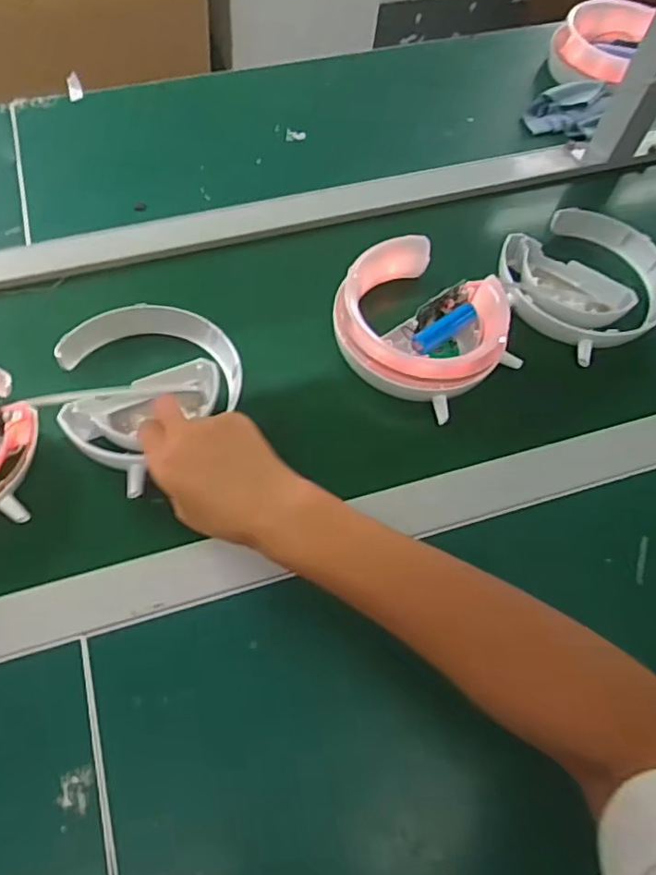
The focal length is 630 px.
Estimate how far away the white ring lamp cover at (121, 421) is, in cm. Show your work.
Edges: (72, 444), (207, 319)
Actual span ≈ 15.5 cm
Span in pixels = √((207 - 72)² + (444 - 319)²) = 184 px
Distance from the camera = focal length · actual span / span in pixels = 630 · 15.5 / 184 = 53.1 cm
